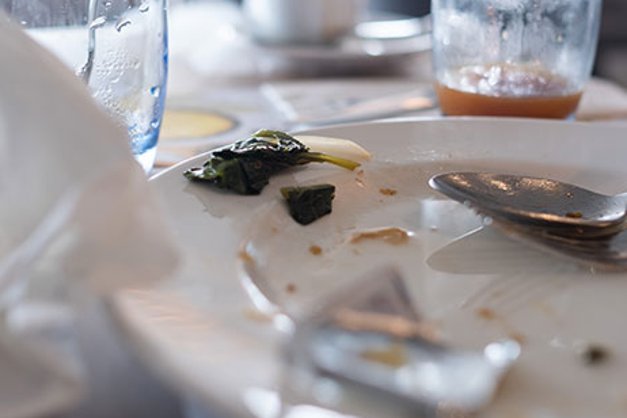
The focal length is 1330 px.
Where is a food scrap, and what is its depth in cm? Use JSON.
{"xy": [270, 159], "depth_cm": 53.4}
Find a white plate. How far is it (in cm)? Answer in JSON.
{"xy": [345, 50], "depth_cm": 80.9}
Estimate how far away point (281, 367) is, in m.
0.40
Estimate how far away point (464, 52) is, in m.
0.65
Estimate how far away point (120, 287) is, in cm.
41.6
